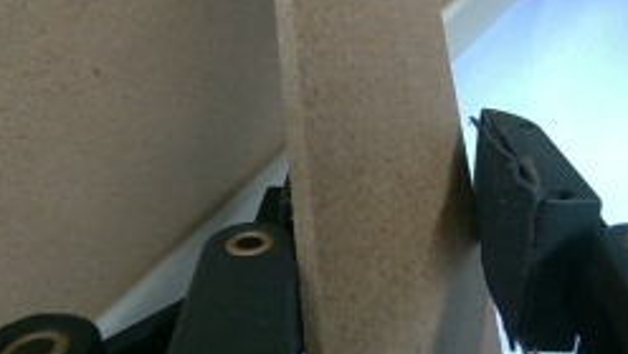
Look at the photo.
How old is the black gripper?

The photo doesn't show how old the gripper is.

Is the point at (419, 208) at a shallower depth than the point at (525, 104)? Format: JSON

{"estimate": true}

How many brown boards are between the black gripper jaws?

Just one

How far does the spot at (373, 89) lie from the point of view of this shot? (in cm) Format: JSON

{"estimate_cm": 8.3}

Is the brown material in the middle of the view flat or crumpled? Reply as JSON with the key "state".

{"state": "flat"}

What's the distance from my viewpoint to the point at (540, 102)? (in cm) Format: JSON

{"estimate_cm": 20.2}

